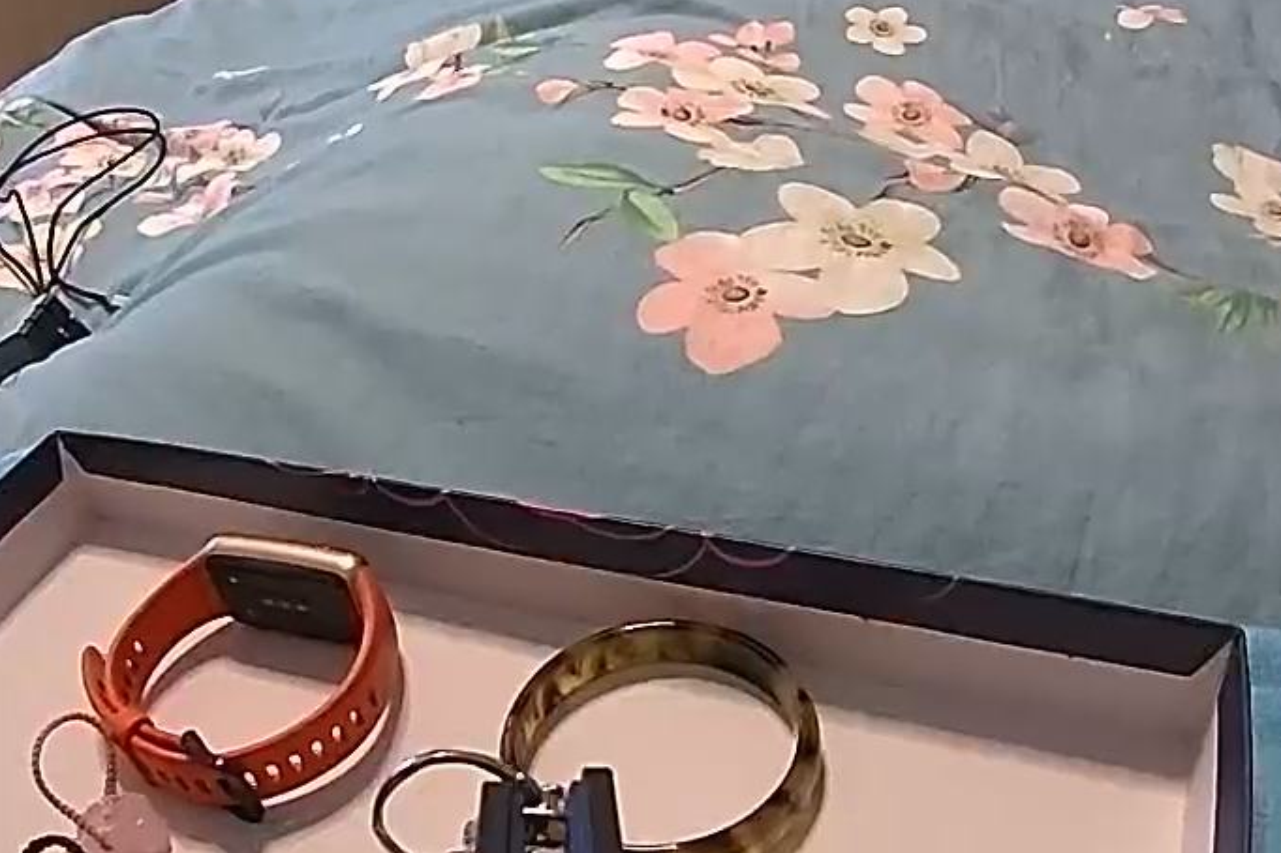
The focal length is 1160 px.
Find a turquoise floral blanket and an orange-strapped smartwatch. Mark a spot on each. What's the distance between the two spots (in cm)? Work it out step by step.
Turquoise floral blanket: pixel (1013, 177), depth ≈ 57.1 cm
Orange-strapped smartwatch: pixel (314, 592), depth ≈ 25.4 cm
Difference in the image plane ≈ 37.3 cm
Depth difference = 57.1 − 25.4 = 31.7 cm
Distance = √(difference in the image plane² + depth difference²) = √(37.3² + 31.7²) = 49.0 cm
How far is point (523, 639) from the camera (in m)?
0.26
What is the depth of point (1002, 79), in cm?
69.6
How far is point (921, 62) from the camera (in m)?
0.70
